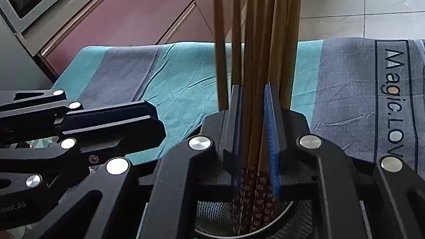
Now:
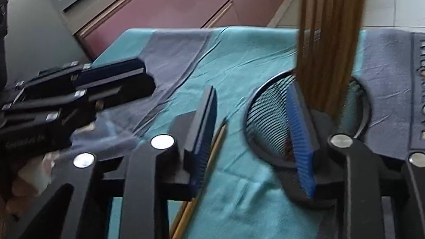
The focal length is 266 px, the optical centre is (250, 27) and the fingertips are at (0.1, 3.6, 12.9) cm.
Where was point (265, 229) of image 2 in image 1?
out of view
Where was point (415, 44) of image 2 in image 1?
[380, 54]
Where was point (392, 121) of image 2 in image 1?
[353, 152]
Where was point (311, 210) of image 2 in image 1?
out of view
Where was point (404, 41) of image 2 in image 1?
[367, 51]
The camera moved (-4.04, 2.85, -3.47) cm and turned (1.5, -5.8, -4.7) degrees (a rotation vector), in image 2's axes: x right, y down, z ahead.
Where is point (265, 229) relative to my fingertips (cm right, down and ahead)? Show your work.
In image 1: out of view, so can't triangulate
Estimated depth ≈ 17.8 cm
Right of the camera ≈ 1.3 cm
Down from the camera ≈ 17.2 cm
Offset = (right, down, depth) − fingertips = (1.3, 17.2, 17.8) − (0.1, 3.6, 12.9) = (1.2, 13.6, 4.9) cm
Between the fingers? no
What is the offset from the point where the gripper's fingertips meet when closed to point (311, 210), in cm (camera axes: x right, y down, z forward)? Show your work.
In image 1: out of view, so can't triangulate
Estimated depth ≈ 18.2 cm
Right of the camera ≈ 5.2 cm
Down from the camera ≈ 15.5 cm
Offset = (right, down, depth) − fingertips = (5.2, 15.5, 18.2) − (0.1, 3.6, 12.9) = (5.1, 11.9, 5.3) cm
Between the fingers? no
